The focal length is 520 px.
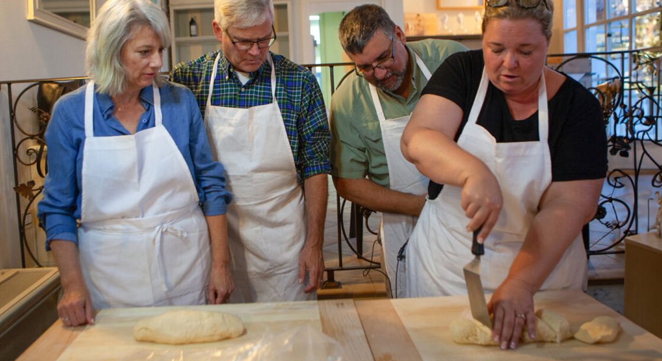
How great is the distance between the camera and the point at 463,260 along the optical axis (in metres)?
1.38

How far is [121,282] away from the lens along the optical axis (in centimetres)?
142

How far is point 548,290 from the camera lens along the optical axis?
49.4 inches

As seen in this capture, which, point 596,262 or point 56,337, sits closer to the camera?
point 56,337

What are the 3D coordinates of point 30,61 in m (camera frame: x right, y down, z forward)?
(-1.71, -0.68, 2.92)

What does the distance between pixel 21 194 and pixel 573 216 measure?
2718mm

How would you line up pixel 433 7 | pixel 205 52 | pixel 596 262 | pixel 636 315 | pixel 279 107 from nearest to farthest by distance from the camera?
pixel 279 107, pixel 636 315, pixel 596 262, pixel 205 52, pixel 433 7

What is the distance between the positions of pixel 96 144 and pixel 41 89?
1.88 m

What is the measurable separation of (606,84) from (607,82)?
29 cm

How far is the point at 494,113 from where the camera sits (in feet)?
4.25

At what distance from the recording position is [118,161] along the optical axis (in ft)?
4.50

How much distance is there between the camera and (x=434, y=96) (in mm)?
1324

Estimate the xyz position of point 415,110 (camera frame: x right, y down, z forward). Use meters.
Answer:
(0.22, -0.18, 1.35)

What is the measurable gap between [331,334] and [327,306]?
5.3 inches

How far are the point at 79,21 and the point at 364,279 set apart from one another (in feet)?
8.45

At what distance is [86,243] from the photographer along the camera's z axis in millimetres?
1406

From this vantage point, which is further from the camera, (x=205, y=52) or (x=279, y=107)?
(x=205, y=52)

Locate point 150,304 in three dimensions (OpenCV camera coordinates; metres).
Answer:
(-0.50, 0.35, 1.44)

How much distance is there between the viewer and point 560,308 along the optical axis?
1151 millimetres

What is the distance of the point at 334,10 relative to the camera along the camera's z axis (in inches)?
255

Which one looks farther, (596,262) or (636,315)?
(596,262)

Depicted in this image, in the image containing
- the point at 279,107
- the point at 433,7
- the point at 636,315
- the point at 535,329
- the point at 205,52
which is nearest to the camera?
the point at 535,329

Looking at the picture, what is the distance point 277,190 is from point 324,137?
0.79 feet
